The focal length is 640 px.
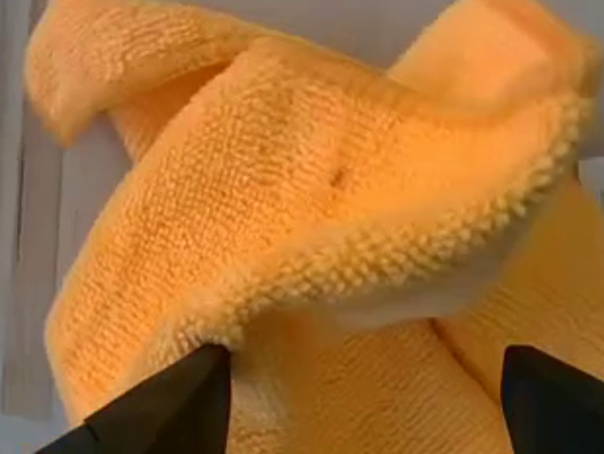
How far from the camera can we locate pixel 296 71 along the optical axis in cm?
12.2

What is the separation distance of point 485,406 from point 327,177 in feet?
0.221

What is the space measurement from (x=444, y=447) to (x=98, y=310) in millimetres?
84

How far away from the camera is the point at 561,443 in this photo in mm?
82

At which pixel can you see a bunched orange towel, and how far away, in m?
(333,204), 0.120 m

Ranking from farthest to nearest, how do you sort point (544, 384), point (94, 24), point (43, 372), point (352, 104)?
point (43, 372)
point (94, 24)
point (352, 104)
point (544, 384)

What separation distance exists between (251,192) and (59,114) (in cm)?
5.9

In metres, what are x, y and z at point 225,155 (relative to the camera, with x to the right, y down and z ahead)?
(-0.015, -0.014, 0.127)

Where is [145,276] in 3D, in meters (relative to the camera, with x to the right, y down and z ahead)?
(-0.033, 0.011, 0.134)

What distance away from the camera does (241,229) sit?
0.127 m

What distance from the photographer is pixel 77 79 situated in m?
0.146

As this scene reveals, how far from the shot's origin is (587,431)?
0.250 feet

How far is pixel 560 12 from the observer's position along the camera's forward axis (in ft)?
0.521

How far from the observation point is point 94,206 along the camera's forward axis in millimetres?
179

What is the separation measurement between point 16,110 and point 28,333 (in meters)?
0.065

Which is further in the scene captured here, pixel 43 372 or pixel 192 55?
pixel 43 372

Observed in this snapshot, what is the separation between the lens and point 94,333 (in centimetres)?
13.8
